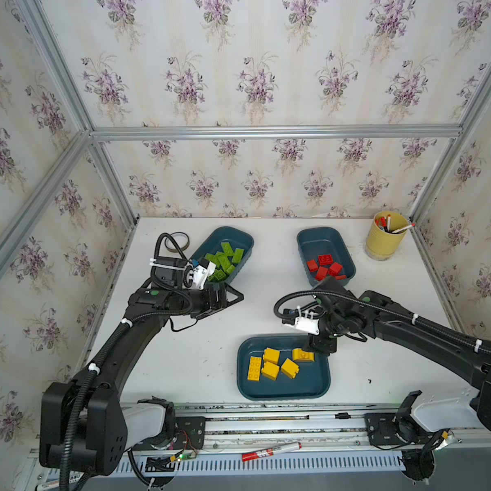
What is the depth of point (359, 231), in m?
1.150
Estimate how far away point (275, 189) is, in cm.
118.0
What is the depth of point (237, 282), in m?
1.047
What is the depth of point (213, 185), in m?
1.163
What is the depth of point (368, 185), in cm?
118.8
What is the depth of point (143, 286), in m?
0.645
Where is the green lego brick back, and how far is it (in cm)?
(226, 246), 112.2 cm
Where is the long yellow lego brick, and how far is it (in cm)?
(255, 363), 84.7 cm
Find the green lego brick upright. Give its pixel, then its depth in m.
(236, 257), 1.095 m
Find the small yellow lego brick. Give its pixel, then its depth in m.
(270, 370), 0.822 m
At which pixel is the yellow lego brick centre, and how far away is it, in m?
(271, 354), 0.851 m
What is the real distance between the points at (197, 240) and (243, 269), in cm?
22.8
